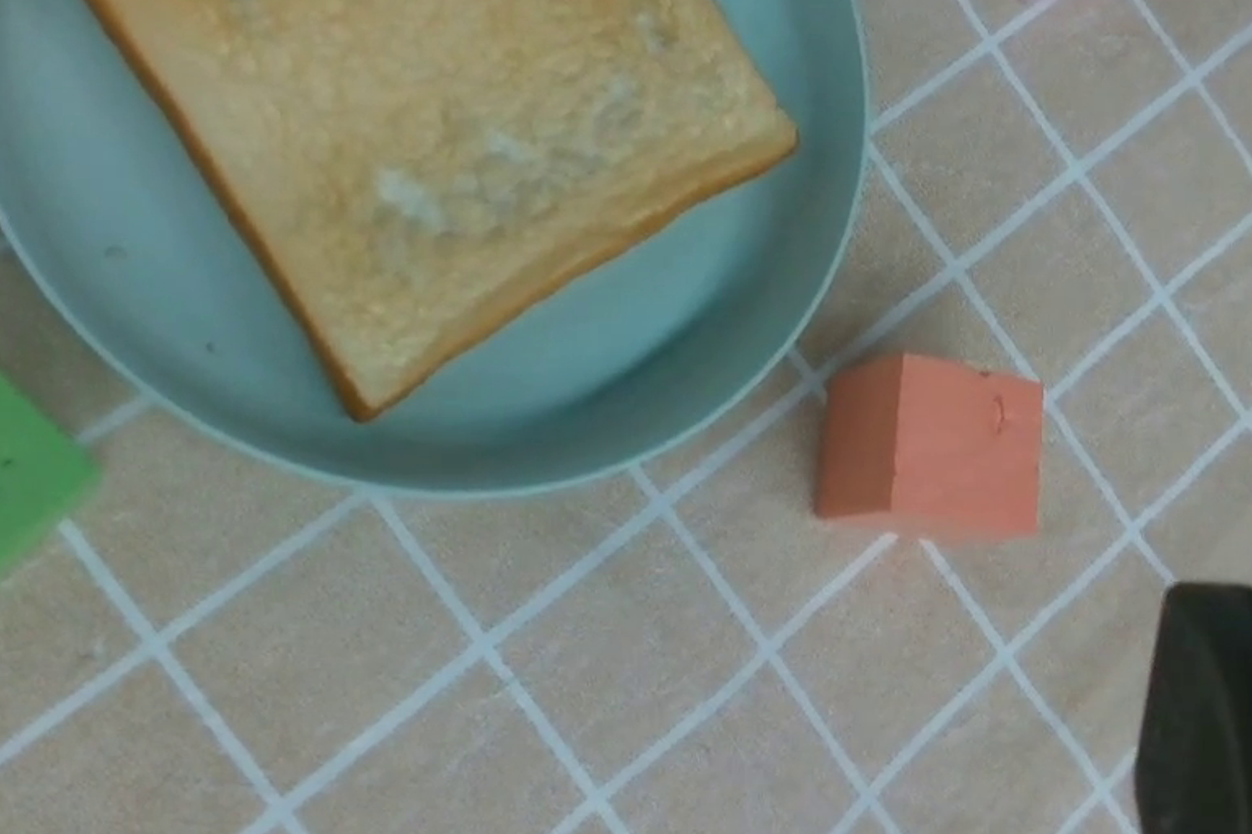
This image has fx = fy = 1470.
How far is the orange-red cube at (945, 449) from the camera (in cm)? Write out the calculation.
Physical size ≈ 4.8 cm
Endpoints: (822, 432), (1040, 463)
Size in pixels = √((1040 − 822)² + (463 − 432)²) = 220 px
Depth = focal length × physical size / size in pixels = 1470 × 4.8 / 220 = 32.1 cm
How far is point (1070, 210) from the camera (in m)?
0.375
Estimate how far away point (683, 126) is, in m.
0.321
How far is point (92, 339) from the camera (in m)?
0.268
